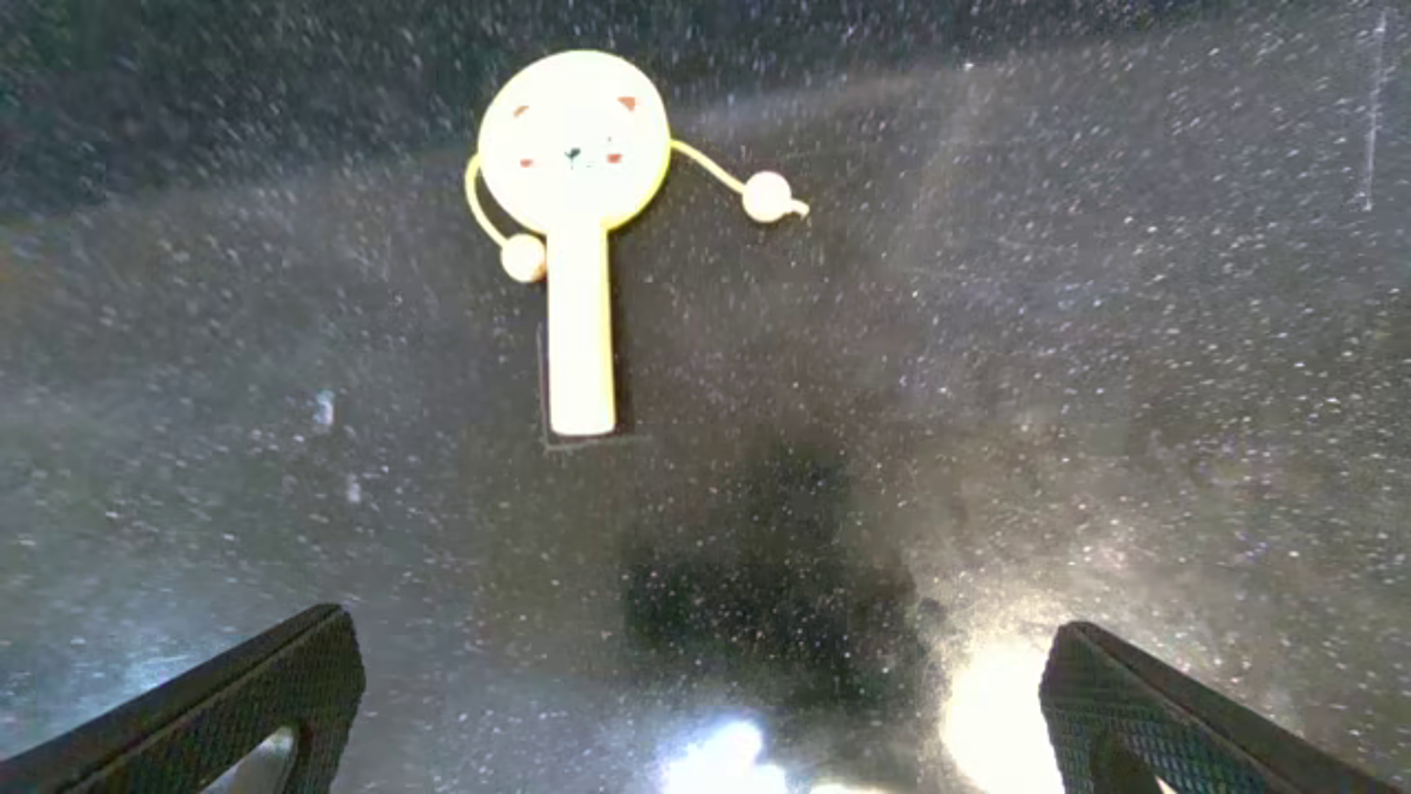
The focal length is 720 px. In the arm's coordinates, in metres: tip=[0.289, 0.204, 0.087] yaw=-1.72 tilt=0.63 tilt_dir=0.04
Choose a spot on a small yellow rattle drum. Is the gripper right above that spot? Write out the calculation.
Small yellow rattle drum: at (578, 210)
Where the gripper would land: (746, 568)
Error right in the picture ≈ -0.041 m
Error up in the picture ≈ 0.085 m
Picture right, in the arm's axes = (cos(yaw), sin(yaw)) = (cos(-1.72), sin(-1.72)) = (-0.149, -0.989)
Picture up, in the arm's axes = (-sin(yaw), cos(yaw)) = (0.989, -0.149)
Move = error right · picture right + error up · picture up = -0.041 · (-0.149, -0.989) + 0.085 · (0.989, -0.149) = (0.090, 0.028) m
Target = tip + move = (0.289, 0.204) + (0.090, 0.028) = (0.379, 0.232) m
Distance to move = √(0.090² + 0.028²) = 0.094 m
Lined up (within 0.02 m)? 0.094 ≥ 0.02, so no
